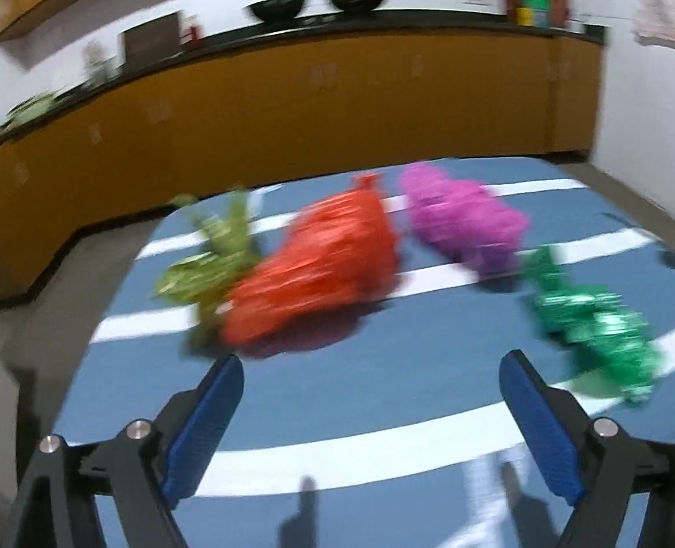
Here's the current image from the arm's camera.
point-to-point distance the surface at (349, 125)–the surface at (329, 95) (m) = 0.167
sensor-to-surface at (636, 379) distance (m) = 0.137
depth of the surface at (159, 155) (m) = 1.454
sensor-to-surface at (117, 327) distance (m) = 0.259
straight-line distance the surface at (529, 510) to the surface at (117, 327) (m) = 0.315
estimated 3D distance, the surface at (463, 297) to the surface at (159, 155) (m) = 1.637
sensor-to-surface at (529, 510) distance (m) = 0.116
